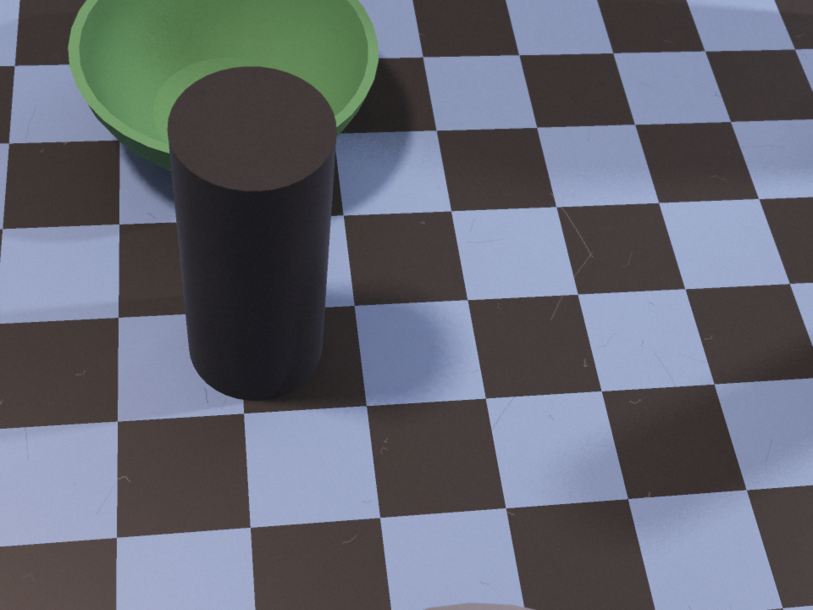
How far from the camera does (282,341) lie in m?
0.306

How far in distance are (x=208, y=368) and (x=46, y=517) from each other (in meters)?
0.054

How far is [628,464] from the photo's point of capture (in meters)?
0.326

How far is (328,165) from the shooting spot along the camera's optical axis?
266 millimetres

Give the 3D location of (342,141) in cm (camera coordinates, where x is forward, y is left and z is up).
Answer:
(38.1, 2.0, 5.0)

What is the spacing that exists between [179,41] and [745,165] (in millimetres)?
183

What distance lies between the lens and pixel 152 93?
379 mm

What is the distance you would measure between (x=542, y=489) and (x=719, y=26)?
7.67 inches

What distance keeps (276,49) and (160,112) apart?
43 millimetres

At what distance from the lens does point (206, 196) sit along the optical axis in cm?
26.1

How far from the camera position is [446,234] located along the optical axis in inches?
14.35

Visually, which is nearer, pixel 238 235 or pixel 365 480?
pixel 238 235

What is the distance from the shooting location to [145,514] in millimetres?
305

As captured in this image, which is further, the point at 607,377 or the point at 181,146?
the point at 607,377

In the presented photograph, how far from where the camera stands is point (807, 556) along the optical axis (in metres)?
0.316

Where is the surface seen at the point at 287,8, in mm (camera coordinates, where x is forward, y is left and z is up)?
(388, 37, 93)

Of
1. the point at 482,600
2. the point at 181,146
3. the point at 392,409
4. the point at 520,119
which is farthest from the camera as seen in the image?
the point at 520,119
